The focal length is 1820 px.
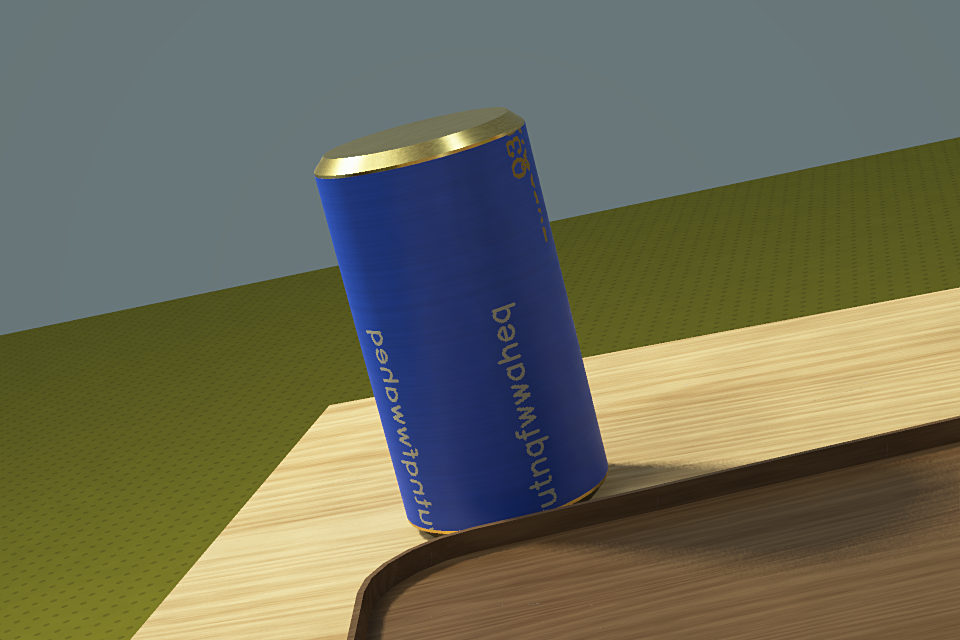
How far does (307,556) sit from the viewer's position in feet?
1.893

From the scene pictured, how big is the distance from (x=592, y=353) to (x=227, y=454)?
757 mm

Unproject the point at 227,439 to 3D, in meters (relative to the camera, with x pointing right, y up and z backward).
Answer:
(-0.517, -0.245, -3.715)

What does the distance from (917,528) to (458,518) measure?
0.143 metres

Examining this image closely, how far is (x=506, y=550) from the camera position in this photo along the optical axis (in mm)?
529

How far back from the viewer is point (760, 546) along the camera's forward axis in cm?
48.5

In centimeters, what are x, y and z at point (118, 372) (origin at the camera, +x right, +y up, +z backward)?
(-92.2, -13.4, -462.8)

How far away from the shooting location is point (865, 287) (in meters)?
3.637

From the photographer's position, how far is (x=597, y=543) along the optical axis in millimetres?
517

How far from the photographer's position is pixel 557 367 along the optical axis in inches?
21.51

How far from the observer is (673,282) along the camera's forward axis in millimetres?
4085

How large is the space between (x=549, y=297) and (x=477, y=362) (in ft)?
0.102

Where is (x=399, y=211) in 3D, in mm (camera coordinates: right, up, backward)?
(-23, 31, -525)

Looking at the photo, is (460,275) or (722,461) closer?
(460,275)

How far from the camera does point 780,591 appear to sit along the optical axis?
453 millimetres

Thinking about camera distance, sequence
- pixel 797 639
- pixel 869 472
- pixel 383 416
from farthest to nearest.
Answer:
pixel 383 416 > pixel 869 472 > pixel 797 639

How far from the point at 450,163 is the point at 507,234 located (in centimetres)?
2.8

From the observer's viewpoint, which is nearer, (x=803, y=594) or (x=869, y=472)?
(x=803, y=594)

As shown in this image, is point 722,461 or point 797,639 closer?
point 797,639

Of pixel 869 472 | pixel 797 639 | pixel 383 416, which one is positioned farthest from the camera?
pixel 383 416

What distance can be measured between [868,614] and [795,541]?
0.182 feet

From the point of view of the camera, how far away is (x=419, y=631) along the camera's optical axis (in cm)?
48.6

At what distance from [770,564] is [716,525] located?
3.8 cm
